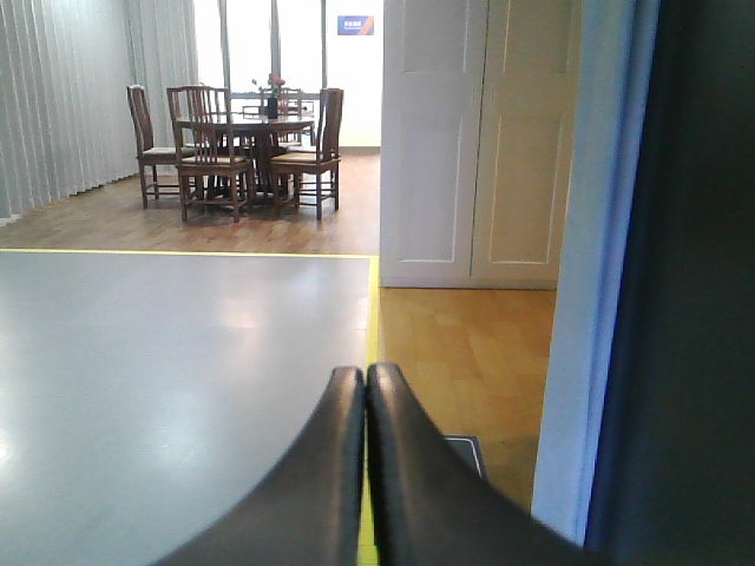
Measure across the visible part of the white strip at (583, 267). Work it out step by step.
Actual size: about 10.2 cm
Endpoints: (560, 265), (621, 272)
Apparent size = sqrt((621 - 560)^2 + (272 - 265)^2) = 61 px
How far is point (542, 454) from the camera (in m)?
1.21
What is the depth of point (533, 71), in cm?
265.3
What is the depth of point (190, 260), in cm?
345.6
